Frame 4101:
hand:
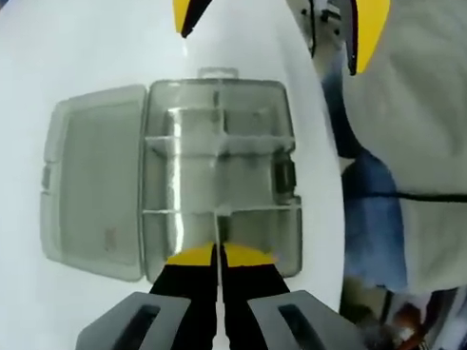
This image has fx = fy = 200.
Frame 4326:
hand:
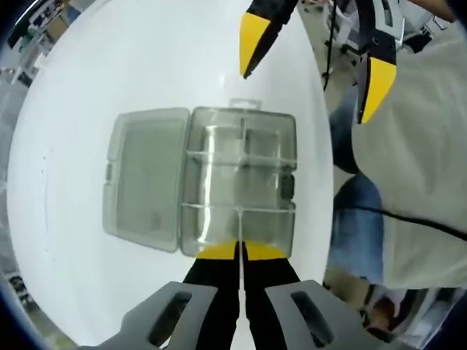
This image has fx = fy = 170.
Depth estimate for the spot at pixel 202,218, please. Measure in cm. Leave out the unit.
20.7
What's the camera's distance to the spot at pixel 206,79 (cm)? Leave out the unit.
23.0
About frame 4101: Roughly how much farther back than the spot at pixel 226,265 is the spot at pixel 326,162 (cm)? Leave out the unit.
12.2
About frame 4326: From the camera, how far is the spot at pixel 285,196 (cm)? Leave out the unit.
18.2
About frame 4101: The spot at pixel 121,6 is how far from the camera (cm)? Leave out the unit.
20.4
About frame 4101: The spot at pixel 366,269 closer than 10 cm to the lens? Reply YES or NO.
NO.
